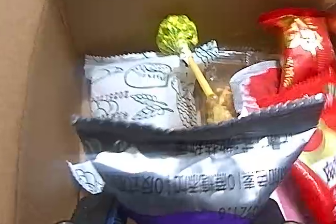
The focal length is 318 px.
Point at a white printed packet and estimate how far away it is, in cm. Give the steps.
Position in the image: (133, 92)
Edges: (89, 95), (193, 88)
Size in the image = √((193 - 89)² + (95 - 88)²) = 104 px
Real size ≈ 5.8 cm
Distance from the camera = focal length · real size / size in the image = 318 · 5.8 / 104 = 17.7 cm
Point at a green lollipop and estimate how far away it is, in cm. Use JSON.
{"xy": [177, 35], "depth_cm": 18.1}
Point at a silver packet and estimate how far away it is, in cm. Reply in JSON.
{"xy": [192, 167], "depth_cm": 7.5}
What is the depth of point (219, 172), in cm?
7.5
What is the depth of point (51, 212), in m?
0.126
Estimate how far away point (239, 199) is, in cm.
7.5
